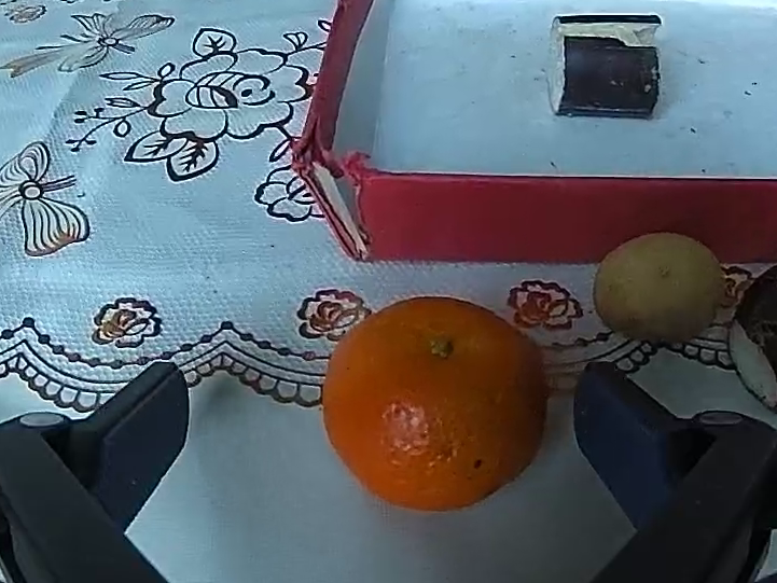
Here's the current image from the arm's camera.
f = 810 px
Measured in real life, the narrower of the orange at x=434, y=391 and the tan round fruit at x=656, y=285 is the tan round fruit.
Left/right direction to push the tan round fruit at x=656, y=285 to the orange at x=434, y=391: left.
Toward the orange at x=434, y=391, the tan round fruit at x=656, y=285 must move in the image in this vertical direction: down.
